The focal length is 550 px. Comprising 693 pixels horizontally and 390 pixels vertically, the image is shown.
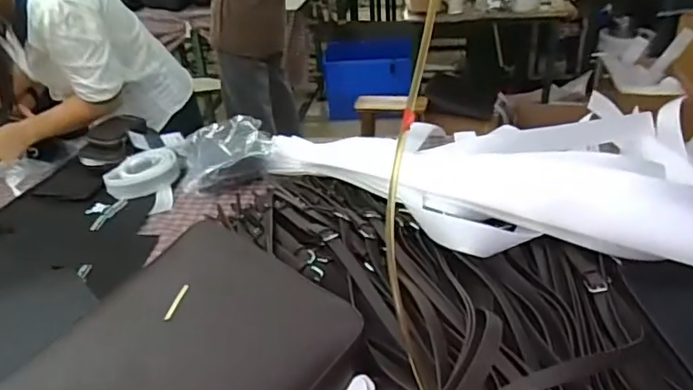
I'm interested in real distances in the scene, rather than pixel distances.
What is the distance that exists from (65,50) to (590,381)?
3.866ft

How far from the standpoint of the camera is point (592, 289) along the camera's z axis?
777mm

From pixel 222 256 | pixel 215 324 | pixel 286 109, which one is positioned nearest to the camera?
pixel 215 324

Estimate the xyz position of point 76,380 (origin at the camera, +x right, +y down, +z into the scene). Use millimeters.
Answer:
(-294, 202, 595)

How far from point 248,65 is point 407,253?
143.0 cm

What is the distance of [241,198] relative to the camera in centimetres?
111.3

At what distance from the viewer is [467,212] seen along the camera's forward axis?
3.006 feet

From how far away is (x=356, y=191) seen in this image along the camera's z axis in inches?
42.55

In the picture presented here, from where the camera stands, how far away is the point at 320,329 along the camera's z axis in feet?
2.23

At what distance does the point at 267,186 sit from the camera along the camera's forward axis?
1.13 metres

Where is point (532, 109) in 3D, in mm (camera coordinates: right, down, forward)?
(808, -370, 2370)

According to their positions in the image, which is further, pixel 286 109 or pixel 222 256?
pixel 286 109

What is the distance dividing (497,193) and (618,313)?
13.46 inches

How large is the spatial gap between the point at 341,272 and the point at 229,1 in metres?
1.45

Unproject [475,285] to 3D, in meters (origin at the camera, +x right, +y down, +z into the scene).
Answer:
(0.181, 0.128, 0.769)

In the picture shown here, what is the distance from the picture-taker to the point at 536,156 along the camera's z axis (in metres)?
1.01

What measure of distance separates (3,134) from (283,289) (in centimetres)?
93.1

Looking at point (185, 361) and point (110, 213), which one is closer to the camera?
point (185, 361)

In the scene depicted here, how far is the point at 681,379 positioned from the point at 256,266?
0.55 metres

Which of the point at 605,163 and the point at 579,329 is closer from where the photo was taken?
the point at 579,329

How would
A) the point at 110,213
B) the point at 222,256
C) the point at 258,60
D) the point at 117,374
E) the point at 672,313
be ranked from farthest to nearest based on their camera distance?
the point at 258,60, the point at 110,213, the point at 672,313, the point at 222,256, the point at 117,374

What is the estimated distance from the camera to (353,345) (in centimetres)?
67.0

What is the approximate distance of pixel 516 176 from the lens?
1024 mm
